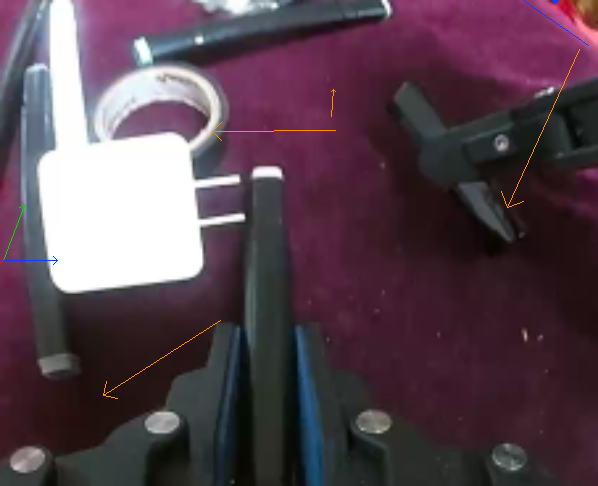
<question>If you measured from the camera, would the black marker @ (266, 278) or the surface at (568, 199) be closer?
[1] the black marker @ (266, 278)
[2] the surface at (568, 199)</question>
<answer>[1]</answer>
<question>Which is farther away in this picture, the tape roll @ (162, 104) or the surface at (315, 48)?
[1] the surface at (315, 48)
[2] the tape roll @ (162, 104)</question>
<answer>[1]</answer>
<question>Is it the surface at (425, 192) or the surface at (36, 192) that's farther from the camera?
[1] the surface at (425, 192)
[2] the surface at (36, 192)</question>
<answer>[1]</answer>
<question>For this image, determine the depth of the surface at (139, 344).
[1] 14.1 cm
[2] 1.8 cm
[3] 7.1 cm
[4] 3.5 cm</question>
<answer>[1]</answer>
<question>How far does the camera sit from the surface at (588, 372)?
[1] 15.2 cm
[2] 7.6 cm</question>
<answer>[1]</answer>
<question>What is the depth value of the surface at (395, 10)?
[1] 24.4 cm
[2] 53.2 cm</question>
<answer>[1]</answer>
